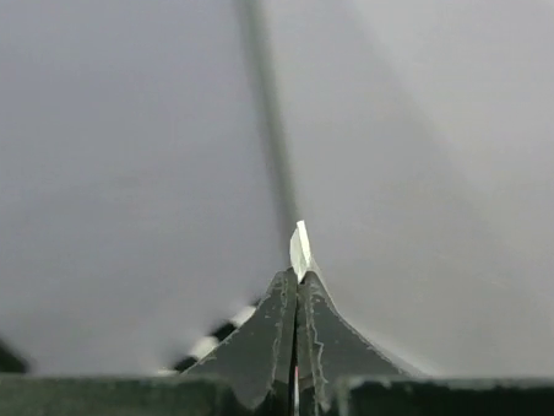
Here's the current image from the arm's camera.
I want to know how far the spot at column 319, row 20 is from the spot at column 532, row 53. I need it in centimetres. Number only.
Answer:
35.3
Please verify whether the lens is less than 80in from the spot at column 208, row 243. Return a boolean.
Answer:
True
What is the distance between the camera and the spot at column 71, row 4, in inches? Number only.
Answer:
31.2
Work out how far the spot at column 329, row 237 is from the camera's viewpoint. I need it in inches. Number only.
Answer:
39.2
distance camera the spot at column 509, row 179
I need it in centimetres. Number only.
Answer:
63.7
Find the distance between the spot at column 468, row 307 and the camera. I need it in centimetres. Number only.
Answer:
76.0
